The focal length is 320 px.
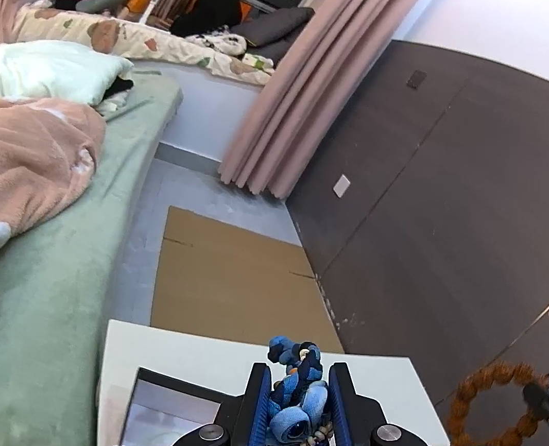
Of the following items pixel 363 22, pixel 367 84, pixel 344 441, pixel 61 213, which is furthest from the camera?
pixel 367 84

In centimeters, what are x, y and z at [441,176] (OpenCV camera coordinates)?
(54.6, -17.9, 95.4)

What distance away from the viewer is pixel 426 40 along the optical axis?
129.3cm

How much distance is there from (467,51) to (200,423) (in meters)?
1.50

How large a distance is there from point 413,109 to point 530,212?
27.52 inches

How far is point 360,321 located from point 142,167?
2.840ft

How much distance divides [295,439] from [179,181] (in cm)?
159.3

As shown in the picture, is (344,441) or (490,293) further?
(490,293)

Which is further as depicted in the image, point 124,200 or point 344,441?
point 124,200

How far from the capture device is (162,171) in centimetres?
157.5

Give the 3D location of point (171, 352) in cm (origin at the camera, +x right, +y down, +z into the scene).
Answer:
(-10.3, 12.2, 28.1)

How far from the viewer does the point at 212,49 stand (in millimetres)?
1456

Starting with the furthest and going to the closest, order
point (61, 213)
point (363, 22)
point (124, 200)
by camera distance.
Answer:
1. point (363, 22)
2. point (124, 200)
3. point (61, 213)

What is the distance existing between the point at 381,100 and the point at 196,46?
0.94 metres

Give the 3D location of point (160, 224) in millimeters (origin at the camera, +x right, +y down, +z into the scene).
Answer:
(-448, -6, 1206)

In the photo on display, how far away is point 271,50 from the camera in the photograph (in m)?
1.60

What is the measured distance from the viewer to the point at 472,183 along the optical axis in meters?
0.83

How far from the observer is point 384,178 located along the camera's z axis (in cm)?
120.7

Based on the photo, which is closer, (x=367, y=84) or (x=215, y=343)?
(x=215, y=343)

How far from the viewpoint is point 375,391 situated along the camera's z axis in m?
0.36

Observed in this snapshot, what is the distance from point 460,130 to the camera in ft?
3.06

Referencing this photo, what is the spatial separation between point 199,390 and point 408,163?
3.677ft

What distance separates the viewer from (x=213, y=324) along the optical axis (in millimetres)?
915
